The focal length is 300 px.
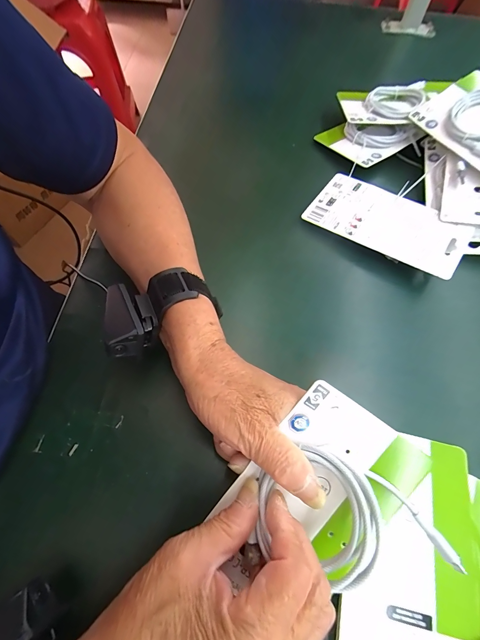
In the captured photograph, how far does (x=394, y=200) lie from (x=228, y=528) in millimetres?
402

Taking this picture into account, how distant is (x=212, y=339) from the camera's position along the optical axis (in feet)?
0.743

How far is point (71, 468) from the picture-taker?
24.3 cm

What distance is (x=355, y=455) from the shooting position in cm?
20.0

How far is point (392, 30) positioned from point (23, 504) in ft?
3.052

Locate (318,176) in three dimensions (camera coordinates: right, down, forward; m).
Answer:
(0.126, -0.229, 0.510)

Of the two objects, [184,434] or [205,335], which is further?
[184,434]

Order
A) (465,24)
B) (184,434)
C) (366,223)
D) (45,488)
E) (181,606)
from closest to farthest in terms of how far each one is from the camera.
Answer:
(181,606) → (45,488) → (184,434) → (366,223) → (465,24)

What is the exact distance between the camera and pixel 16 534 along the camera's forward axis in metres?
0.223

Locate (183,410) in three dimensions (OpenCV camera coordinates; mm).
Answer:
(-62, 100, 316)

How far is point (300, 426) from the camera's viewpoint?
20.1 centimetres

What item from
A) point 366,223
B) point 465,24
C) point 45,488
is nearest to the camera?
point 45,488

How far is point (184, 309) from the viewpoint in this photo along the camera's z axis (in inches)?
9.19

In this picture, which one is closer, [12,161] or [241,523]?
[241,523]

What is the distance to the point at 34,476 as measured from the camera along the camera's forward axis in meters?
0.237

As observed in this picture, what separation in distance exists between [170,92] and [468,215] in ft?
1.982

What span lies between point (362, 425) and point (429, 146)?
406 millimetres

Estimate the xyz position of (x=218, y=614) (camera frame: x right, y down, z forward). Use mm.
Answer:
(-11, 144, 134)

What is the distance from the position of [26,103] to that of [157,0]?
272.1 centimetres

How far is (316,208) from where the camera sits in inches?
15.55

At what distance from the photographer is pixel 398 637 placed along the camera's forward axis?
0.635ft

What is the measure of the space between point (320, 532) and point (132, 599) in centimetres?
12.5

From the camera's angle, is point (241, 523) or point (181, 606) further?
point (241, 523)
